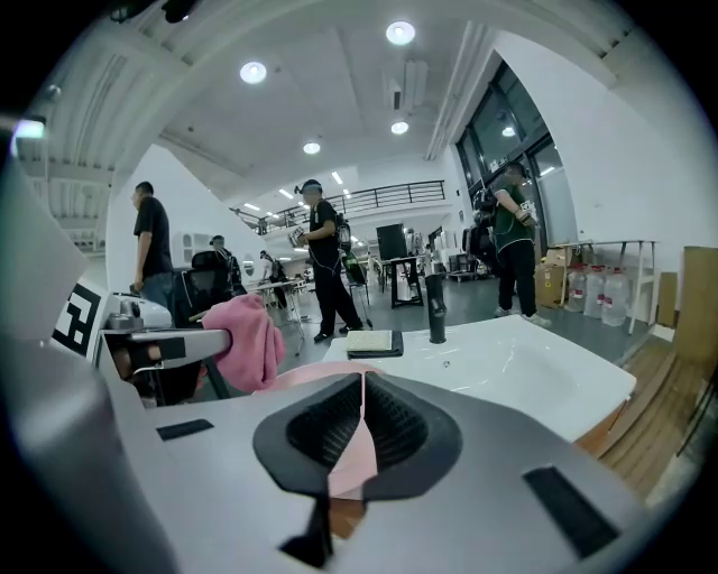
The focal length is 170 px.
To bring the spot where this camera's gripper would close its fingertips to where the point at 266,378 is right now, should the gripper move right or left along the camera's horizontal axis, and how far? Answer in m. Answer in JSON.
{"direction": "left", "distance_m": 0.102}

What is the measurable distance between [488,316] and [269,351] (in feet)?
7.21

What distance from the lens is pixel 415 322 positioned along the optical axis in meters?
1.94

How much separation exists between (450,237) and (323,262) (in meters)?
4.96

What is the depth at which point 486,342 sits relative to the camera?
37.8 centimetres

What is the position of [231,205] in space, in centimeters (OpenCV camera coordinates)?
(-473.2, -307.8, 484.3)

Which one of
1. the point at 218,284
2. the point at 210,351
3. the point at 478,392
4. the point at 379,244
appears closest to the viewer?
the point at 210,351

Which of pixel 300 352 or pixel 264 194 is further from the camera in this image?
pixel 264 194

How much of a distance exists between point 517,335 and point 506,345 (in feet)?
0.21

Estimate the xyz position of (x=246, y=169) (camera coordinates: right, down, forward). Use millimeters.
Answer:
(-3773, -3918, 4155)

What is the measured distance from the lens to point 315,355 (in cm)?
150.2

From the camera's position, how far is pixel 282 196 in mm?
5174

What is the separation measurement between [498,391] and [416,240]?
2.50 metres

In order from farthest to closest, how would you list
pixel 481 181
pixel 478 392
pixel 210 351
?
1. pixel 481 181
2. pixel 478 392
3. pixel 210 351

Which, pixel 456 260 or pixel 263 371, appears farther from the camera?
pixel 456 260

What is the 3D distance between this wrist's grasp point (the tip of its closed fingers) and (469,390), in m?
0.32

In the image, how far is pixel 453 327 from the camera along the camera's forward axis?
1.529 ft

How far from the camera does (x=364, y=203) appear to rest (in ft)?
17.25

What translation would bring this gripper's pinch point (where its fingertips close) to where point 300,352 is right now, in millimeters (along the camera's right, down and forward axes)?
(-629, 565, 1494)

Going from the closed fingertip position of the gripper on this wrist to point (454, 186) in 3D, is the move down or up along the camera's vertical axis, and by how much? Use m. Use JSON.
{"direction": "up", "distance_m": 3.225}

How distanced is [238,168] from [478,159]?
697.1 cm

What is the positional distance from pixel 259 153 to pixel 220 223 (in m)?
2.72

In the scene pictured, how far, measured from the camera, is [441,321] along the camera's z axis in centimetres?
41.1

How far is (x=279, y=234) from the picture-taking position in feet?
17.14

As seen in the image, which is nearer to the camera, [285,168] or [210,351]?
[210,351]

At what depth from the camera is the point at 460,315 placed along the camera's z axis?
1.92 metres

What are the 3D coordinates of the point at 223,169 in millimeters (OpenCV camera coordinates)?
(-4370, -3808, 3755)
